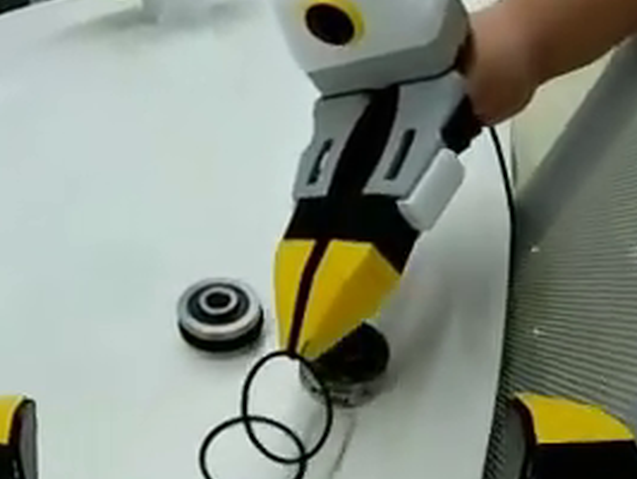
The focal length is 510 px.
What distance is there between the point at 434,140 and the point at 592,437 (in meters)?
0.137

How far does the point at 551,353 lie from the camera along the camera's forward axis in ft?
0.848

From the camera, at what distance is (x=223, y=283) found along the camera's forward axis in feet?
0.862

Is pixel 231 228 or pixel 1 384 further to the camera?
pixel 231 228

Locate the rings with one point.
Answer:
[267,444]

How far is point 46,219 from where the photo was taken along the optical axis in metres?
0.330

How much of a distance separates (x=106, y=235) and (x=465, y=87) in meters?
0.244

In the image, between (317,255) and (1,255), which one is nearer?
(317,255)

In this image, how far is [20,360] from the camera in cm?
22.9

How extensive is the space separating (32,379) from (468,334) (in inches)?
9.00

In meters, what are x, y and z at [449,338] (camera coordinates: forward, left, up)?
(0.263, -0.070, -0.054)

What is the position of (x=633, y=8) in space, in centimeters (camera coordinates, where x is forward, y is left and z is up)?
(24.0, -19.4, 13.1)

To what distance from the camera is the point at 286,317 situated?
19.8cm

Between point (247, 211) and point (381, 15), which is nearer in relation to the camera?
point (381, 15)

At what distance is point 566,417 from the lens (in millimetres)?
93

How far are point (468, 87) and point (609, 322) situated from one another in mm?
145

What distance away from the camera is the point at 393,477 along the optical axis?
0.198m

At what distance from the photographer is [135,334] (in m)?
0.254
